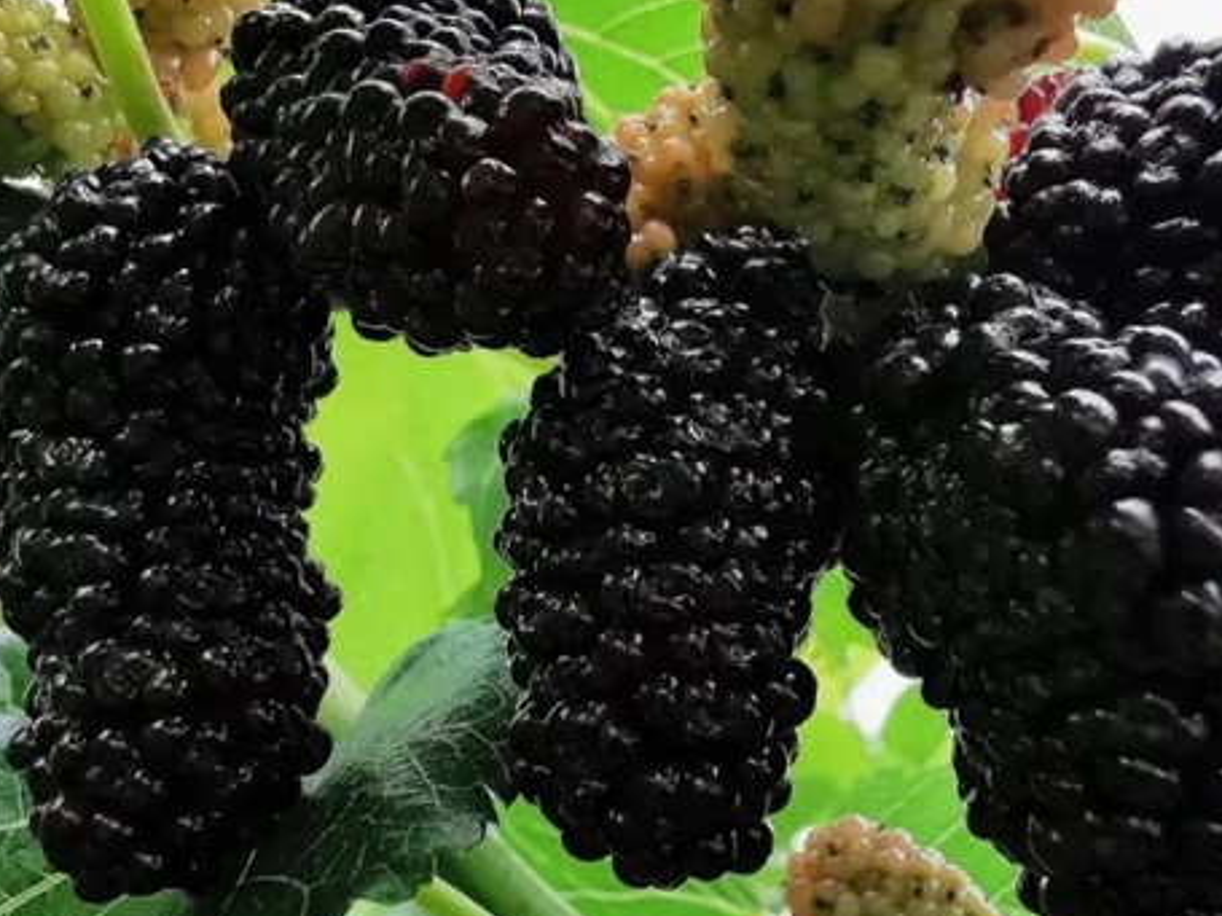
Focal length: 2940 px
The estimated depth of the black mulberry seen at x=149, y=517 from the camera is 5 inches.
